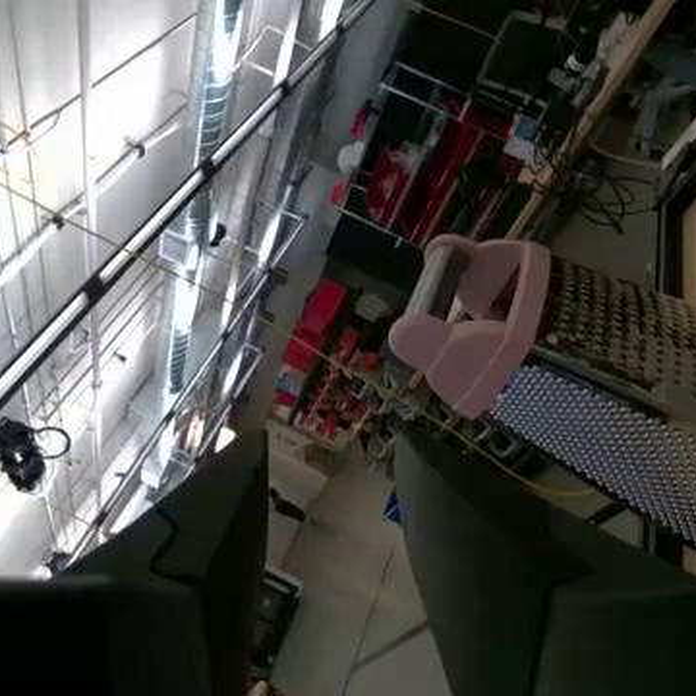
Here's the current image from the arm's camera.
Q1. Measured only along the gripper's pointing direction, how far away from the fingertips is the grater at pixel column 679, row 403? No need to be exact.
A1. ~8 inches.

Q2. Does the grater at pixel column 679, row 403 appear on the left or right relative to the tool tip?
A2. Right.

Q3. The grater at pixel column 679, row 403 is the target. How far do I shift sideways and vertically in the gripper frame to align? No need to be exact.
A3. Right: 8 inches and down: 3 inches.

